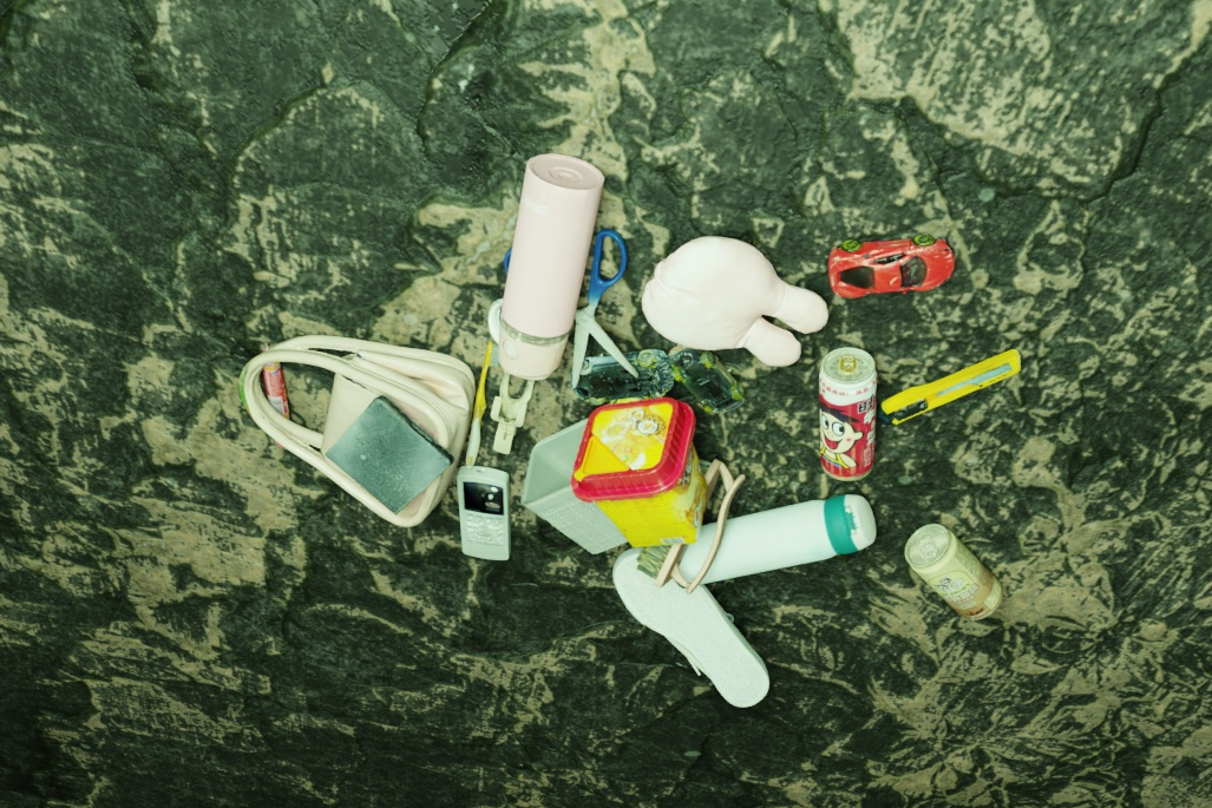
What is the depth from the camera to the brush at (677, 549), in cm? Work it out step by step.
Edge pixels: (723, 462), (660, 587)
Real size parallel to the image plane ≈ 14.8 cm
Size in pixels = sqrt((723 - 660)^2 + (587 - 462)^2) = 140 px
Focal length ≈ 1080 px
Depth = focal length * real size / size in pixels = 1080 * 14.8 / 140 = 114.2 cm
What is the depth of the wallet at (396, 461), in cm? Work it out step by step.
Edge pixels: (352, 423), (426, 488)
Real size parallel to the image plane ≈ 9.7 cm
Size in pixels = sqrt((426 - 352)^2 + (488 - 423)^2) = 98 px
Depth = focal length * real size / size in pixels = 1080 * 9.7 / 98 = 106.9 cm
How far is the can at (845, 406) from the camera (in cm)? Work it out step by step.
Edge pixels: (848, 347), (848, 480)
Real size parallel to the image plane ≈ 12.9 cm
Size in pixels = 480 - 347 = 133 px
Depth = focal length * real size / size in pixels = 1080 * 12.9 / 133 = 104.8 cm
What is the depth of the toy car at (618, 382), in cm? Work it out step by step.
Edge pixels: (574, 388), (674, 375)
Real size parallel to the image plane ≈ 9.8 cm
Size in pixels = sqrt((674 - 574)^2 + (388 - 375)^2) = 101 px
Depth = focal length * real size / size in pixels = 1080 * 9.8 / 101 = 104.8 cm
